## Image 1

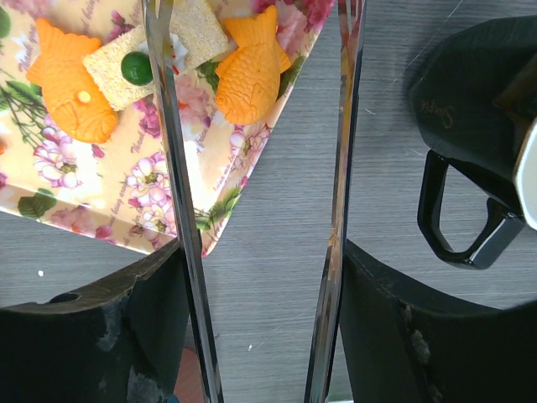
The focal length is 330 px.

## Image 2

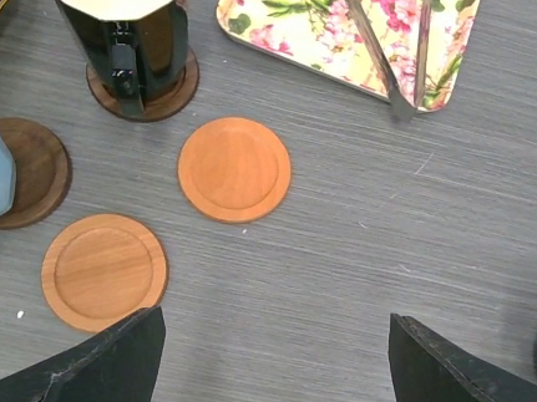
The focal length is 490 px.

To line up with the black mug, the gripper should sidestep left.
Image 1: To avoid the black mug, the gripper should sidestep left.
